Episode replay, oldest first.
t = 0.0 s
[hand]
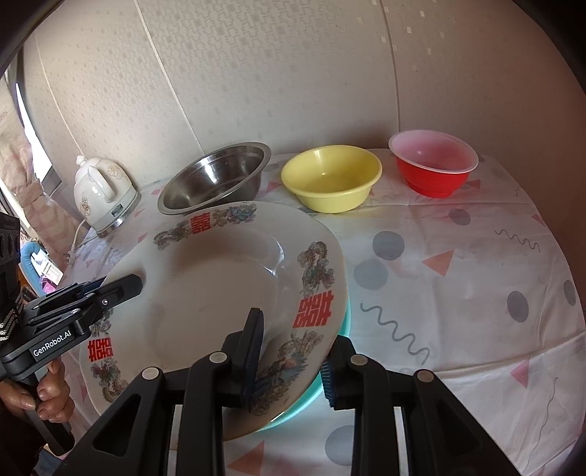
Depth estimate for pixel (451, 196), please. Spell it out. Nine inches
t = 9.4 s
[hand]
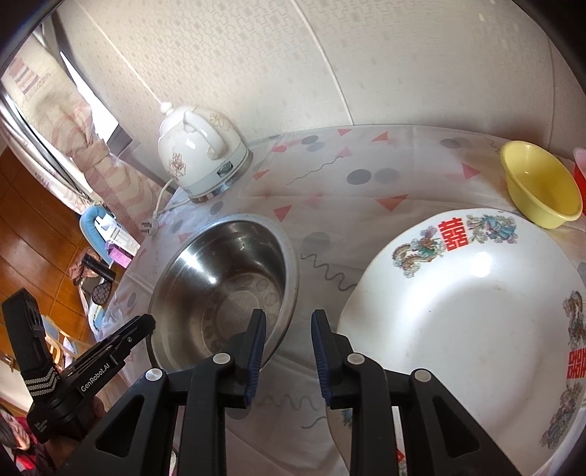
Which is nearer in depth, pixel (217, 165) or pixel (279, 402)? Pixel (279, 402)
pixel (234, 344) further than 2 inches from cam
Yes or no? Yes
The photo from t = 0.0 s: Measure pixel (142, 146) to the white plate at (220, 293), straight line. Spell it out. Eighteen inches
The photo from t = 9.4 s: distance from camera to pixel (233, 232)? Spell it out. Eight inches
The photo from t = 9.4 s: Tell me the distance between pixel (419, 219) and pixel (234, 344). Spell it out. Eight inches
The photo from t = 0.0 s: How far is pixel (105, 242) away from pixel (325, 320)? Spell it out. Twenty inches
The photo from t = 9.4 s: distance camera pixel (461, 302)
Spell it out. Five inches
